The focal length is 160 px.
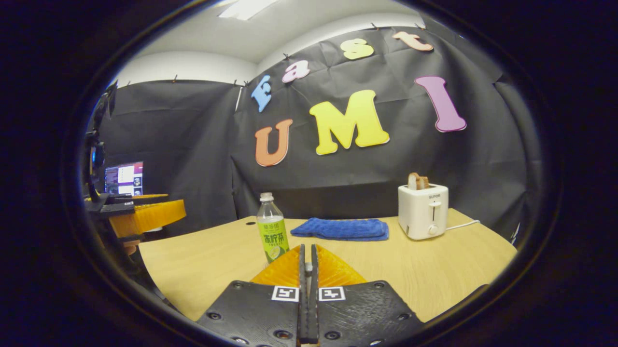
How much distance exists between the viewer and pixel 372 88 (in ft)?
1.856

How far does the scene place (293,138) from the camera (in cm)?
79.7

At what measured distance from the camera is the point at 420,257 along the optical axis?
24.0cm

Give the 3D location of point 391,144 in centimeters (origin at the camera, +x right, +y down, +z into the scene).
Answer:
(31.7, -14.3, 53.2)

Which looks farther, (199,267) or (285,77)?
(285,77)

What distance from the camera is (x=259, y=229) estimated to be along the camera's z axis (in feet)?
1.000

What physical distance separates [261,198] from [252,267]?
0.675 ft

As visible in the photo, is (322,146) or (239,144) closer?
(322,146)

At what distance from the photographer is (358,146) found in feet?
2.003

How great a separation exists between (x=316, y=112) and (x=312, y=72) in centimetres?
37.5

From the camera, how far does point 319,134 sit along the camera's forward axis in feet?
2.340

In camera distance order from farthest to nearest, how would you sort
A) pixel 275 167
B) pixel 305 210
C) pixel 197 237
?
pixel 275 167, pixel 305 210, pixel 197 237

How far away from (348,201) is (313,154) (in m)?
0.294

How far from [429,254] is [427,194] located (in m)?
0.168

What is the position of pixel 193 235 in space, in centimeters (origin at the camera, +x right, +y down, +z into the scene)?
(-53.4, 30.7, 51.3)

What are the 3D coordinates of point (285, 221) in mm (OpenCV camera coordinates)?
(-122, 252, 730)

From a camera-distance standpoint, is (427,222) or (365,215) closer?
(427,222)

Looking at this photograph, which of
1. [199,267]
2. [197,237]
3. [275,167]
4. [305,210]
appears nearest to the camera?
[199,267]

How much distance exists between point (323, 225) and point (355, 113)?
0.554m

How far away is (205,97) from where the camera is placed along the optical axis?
95.5 centimetres

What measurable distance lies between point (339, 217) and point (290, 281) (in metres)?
0.618

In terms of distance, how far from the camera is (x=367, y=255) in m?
0.322

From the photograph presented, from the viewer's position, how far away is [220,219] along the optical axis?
35.87 inches
